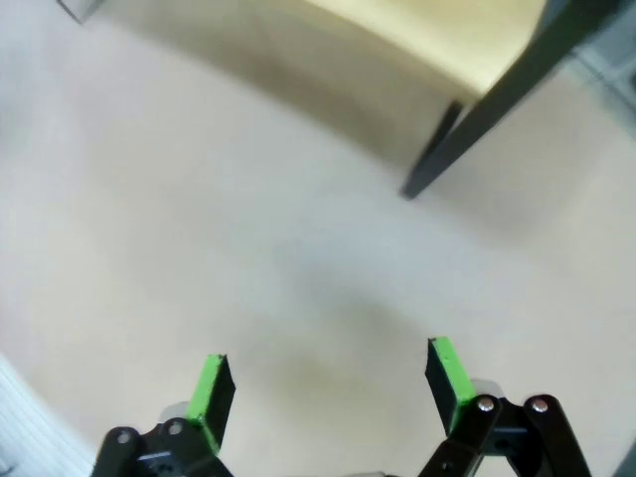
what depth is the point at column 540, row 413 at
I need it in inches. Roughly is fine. 3 inches
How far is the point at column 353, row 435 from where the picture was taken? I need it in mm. 255 millimeters
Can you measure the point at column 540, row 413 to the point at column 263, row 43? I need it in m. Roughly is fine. 0.34 meters
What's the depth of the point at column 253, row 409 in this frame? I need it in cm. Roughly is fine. 27 centimeters
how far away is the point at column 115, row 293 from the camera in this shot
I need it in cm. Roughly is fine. 30 centimeters
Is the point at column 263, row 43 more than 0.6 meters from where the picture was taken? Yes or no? No
